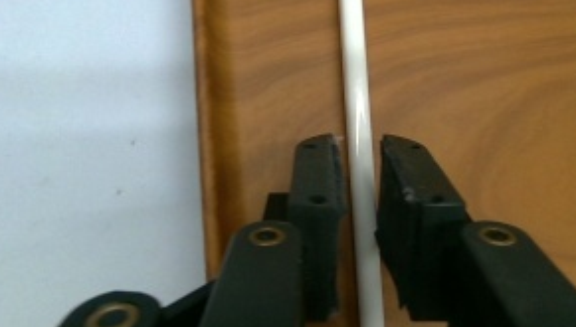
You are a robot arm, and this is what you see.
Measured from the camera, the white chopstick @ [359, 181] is 10.0 cm away.
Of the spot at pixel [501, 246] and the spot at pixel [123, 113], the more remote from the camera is the spot at pixel [123, 113].
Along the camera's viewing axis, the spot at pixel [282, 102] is 11.9 cm out.
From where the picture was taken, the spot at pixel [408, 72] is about 12.7 cm away.
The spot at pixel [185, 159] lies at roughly 11.5 cm from the camera.
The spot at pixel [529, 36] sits 13.6 cm from the camera.
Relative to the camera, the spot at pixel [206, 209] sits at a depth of 9.7 cm.
